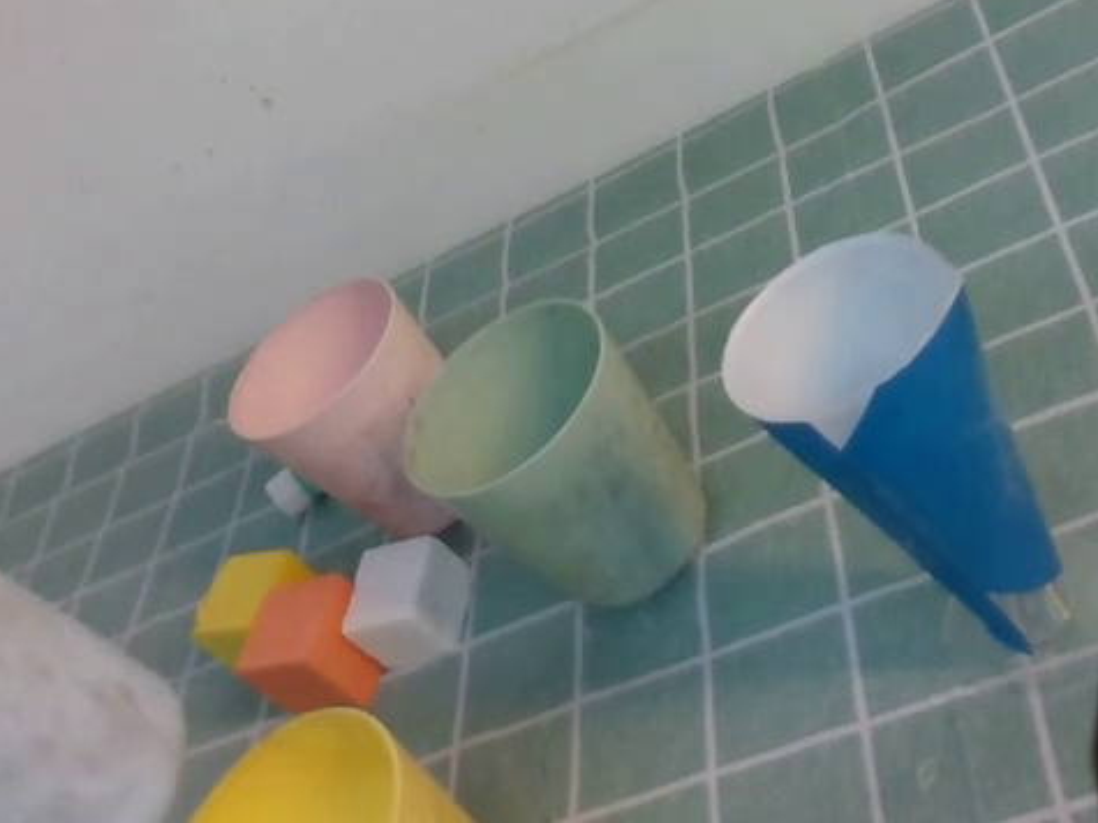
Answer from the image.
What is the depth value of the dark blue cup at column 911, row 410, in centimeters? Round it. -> 31 centimeters or so.
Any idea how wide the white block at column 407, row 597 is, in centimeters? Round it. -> I'd put it at 4 centimeters.
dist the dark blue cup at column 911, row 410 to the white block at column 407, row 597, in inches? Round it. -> Approximately 10 inches.
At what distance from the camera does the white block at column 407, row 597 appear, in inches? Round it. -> Close to 20 inches.
